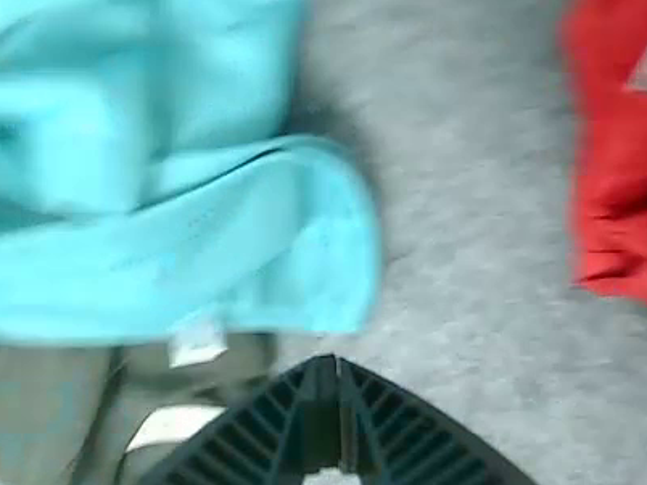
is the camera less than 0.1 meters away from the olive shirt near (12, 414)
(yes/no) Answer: no
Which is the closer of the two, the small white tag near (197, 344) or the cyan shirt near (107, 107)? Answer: cyan shirt
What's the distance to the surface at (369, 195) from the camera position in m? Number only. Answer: 0.248
